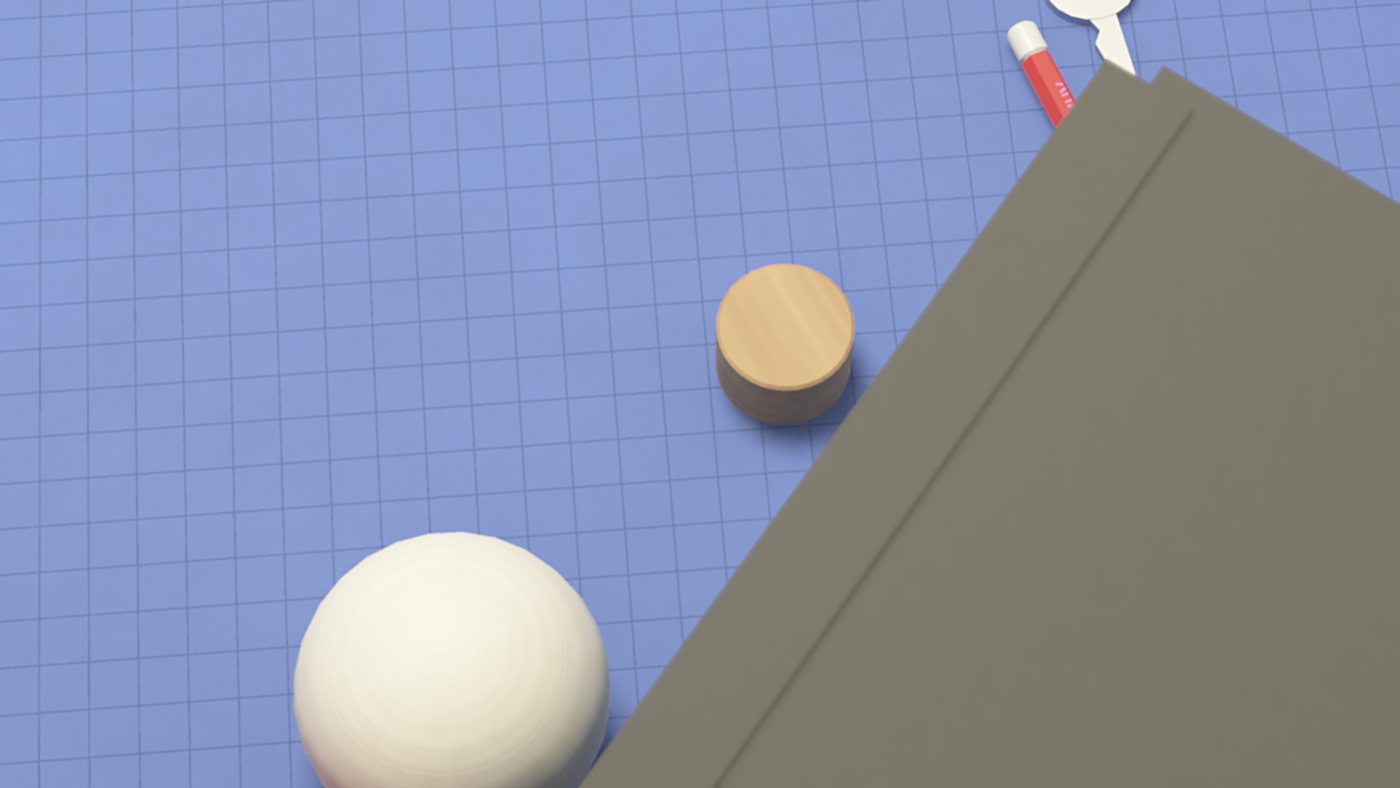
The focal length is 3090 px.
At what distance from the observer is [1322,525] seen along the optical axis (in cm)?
36.7

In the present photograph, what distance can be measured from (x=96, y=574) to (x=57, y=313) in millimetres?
66

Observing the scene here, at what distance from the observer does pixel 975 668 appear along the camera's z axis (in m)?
0.36

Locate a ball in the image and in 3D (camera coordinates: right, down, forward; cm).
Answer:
(452, 672), at (-5.0, 5.6, 62.1)

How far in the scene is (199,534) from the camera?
70.2cm

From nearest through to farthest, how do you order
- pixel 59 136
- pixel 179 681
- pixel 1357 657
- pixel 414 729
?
pixel 1357 657 < pixel 414 729 < pixel 179 681 < pixel 59 136

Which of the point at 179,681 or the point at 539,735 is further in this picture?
the point at 179,681

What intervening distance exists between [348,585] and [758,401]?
4.43 inches

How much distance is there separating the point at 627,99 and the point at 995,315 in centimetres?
37.8

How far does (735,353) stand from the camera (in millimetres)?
696

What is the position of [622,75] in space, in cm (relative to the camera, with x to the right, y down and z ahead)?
(-1.9, -7.7, 74.8)

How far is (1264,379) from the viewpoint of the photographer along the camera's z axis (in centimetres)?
37.4

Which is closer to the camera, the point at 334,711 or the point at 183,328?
the point at 334,711

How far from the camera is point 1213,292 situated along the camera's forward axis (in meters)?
0.38

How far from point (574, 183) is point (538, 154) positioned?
1.2cm

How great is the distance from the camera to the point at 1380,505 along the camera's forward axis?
0.37 m

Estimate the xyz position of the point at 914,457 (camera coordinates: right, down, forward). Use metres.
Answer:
(0.026, 0.008, 0.369)

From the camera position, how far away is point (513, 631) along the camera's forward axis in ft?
2.06
